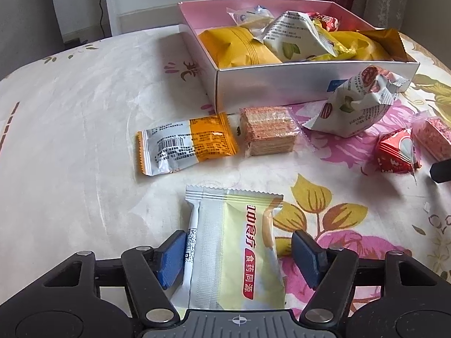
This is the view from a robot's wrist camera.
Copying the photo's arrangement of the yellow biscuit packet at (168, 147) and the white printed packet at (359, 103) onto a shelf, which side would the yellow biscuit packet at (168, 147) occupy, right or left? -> left
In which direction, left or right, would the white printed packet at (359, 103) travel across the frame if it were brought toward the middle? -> left
